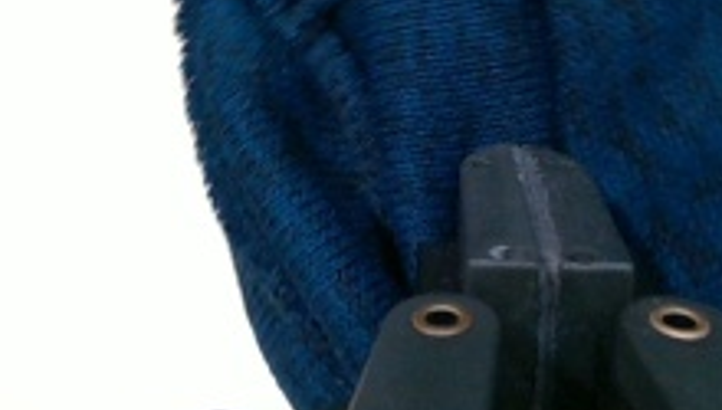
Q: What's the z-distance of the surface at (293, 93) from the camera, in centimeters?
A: 12.6 centimeters
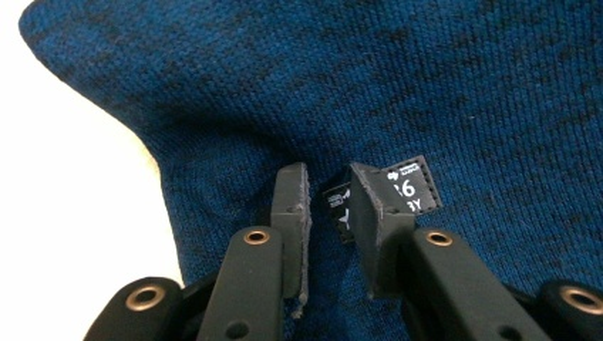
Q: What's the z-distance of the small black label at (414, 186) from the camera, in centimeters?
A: 10.9 centimeters
